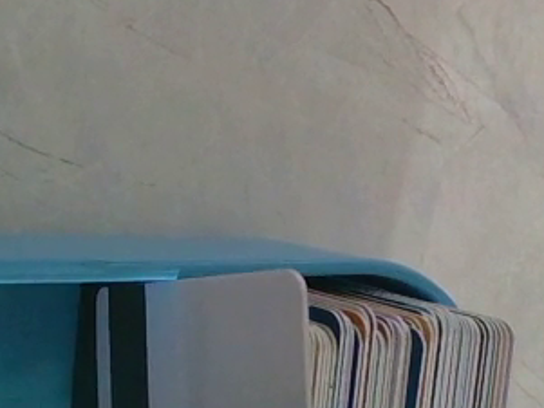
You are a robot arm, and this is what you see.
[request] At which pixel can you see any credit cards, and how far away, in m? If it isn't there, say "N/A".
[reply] <418, 389>, 0.10 metres
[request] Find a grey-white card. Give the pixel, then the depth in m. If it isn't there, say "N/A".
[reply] <237, 389>, 0.09 metres
